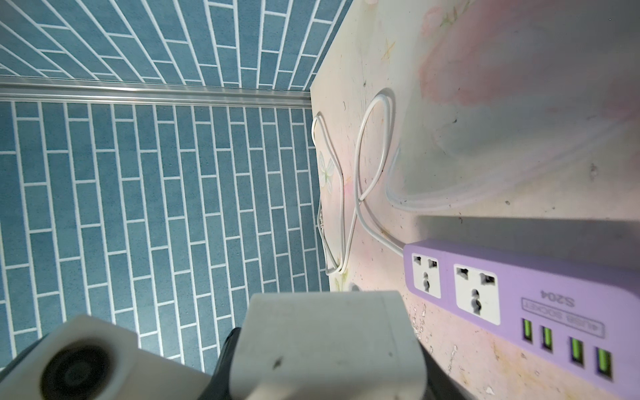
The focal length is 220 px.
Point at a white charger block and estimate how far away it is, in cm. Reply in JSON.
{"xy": [294, 352], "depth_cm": 6.5}
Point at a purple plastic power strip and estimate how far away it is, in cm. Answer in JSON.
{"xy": [576, 299], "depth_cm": 11.4}
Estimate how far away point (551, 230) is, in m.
0.145
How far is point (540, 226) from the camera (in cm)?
15.1
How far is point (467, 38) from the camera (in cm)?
18.7
